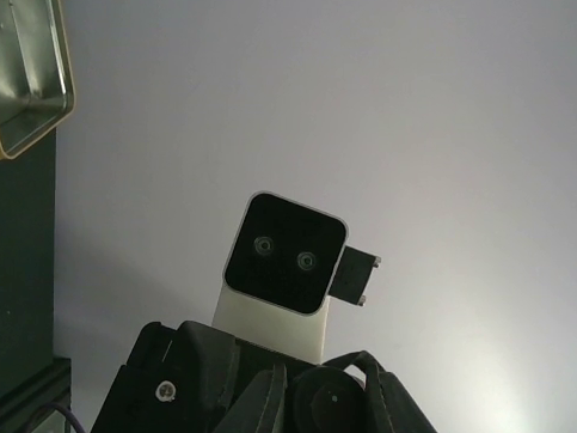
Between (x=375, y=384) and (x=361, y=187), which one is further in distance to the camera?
(x=361, y=187)

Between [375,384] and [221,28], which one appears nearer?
[375,384]

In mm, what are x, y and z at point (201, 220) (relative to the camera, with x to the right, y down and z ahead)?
(-132, 7, 727)

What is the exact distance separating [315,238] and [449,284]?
0.609 m

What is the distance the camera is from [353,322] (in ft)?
2.392

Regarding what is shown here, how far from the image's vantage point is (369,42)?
0.744 metres

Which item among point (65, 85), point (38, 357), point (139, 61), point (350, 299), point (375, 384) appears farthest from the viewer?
point (139, 61)

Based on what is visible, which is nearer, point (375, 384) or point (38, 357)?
point (375, 384)

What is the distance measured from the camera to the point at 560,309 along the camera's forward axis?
29.02 inches

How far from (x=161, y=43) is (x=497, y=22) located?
53.5 centimetres

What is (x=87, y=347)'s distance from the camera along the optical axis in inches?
28.07

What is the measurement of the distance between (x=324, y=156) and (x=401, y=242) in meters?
0.184

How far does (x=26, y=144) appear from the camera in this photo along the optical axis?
478 millimetres

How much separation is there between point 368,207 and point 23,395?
0.527 meters

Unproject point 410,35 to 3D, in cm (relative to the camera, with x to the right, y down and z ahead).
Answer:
(19.6, -29.1, 74.6)

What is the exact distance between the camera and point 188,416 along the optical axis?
0.482ft

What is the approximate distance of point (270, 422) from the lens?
6.6 centimetres

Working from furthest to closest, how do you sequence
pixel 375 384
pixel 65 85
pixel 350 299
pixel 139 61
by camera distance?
pixel 139 61 > pixel 65 85 > pixel 350 299 > pixel 375 384

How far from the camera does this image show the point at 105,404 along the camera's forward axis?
16.9cm

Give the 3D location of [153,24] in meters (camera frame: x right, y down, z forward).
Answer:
(-0.202, -0.288, 0.727)

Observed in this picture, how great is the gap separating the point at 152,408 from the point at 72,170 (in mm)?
629

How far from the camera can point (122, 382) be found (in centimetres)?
17.2

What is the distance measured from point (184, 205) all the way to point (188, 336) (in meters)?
0.587
